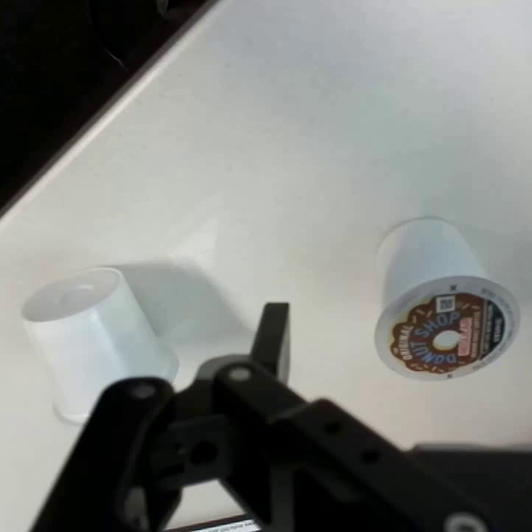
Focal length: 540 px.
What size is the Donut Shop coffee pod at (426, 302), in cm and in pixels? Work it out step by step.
True size ~ 5.9 cm
Edges: (380, 246), (480, 367)
Apparent size = sqrt((480 - 380)**2 + (367 - 246)**2) = 157 px
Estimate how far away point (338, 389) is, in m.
0.27
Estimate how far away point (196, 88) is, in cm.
17.5
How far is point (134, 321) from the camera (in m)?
0.21
